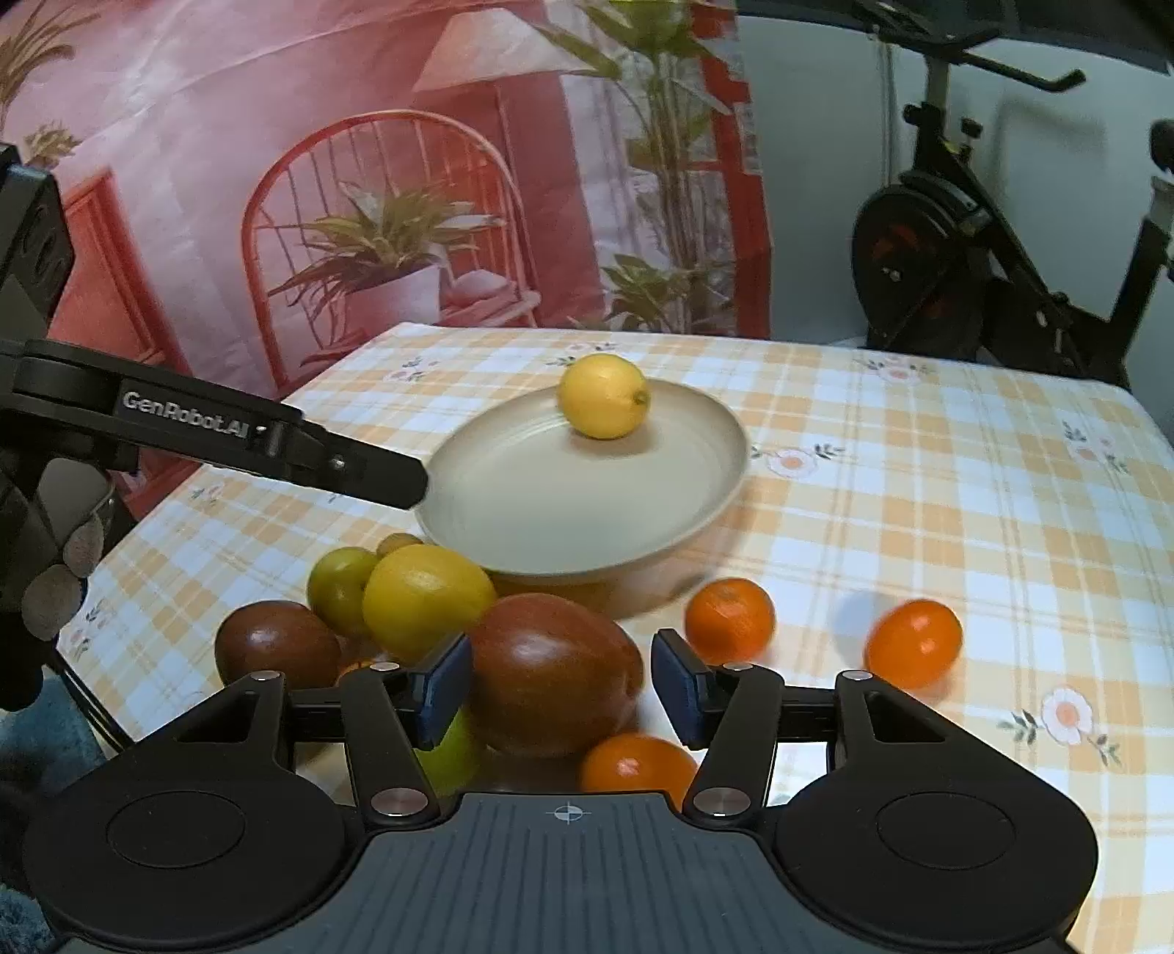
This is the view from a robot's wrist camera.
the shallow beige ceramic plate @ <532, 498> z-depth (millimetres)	332
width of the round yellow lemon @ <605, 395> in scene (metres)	0.060
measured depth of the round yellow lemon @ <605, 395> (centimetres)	33.0
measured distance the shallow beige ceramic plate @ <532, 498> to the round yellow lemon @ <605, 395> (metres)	0.077
